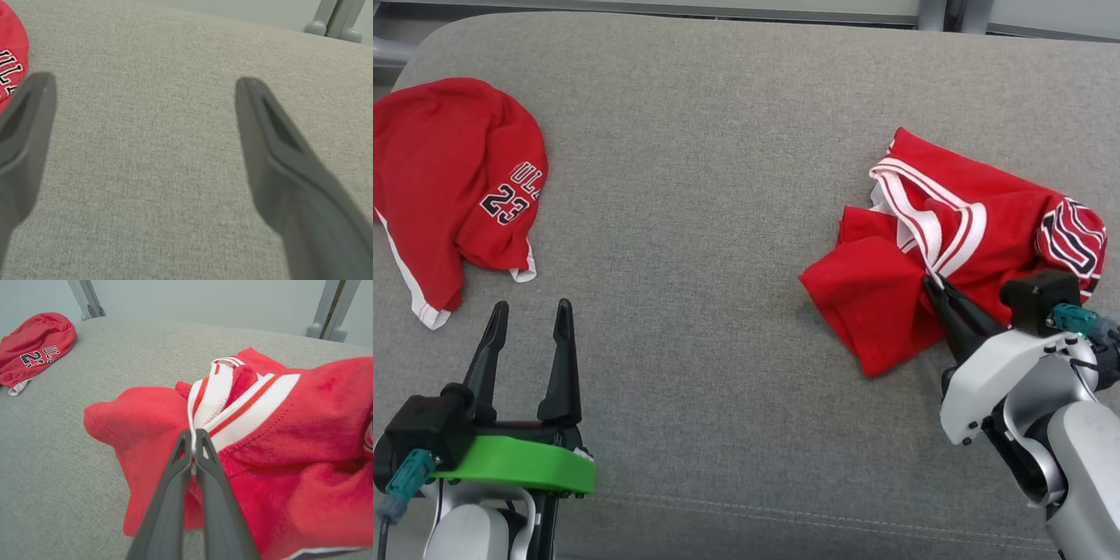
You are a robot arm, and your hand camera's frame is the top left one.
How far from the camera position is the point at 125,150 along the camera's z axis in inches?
10.97

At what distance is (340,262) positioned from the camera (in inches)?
2.80

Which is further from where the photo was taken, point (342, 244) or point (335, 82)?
point (335, 82)

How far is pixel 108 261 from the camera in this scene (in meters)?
0.23

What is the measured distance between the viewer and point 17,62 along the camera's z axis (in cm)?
30.2

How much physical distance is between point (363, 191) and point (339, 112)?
8.3 centimetres

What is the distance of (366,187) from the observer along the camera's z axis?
30.5cm

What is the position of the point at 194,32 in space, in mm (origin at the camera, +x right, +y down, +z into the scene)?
(8, -103, 424)

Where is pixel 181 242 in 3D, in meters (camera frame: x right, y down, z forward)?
(-0.003, 0.052, 0.243)

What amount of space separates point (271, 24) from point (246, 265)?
70.0 cm

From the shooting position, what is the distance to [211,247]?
24.6 centimetres

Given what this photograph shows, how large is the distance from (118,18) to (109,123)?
0.523 feet

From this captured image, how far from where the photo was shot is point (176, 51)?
385 mm

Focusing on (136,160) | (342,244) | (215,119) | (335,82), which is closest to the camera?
(342,244)

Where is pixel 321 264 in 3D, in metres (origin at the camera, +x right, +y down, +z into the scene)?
(0.020, 0.018, 0.072)

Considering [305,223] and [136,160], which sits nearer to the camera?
[305,223]

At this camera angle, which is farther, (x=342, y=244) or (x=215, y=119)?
(x=215, y=119)

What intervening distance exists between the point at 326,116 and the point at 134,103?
146 mm

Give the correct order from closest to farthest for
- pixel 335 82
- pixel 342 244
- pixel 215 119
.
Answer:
pixel 342 244, pixel 215 119, pixel 335 82

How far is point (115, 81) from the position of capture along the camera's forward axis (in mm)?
330

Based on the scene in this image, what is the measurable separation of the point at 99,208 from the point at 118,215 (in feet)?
0.04

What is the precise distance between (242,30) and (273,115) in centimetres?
37.1

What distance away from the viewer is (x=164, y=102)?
0.32 m
